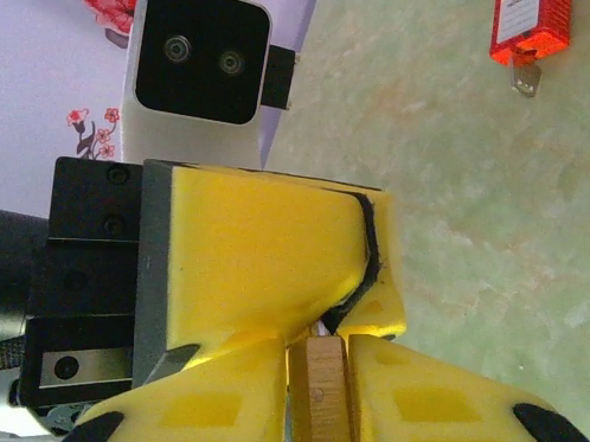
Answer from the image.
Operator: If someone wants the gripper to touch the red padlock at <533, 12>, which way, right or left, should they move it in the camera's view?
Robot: right
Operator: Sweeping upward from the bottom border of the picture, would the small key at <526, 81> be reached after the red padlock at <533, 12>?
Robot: no
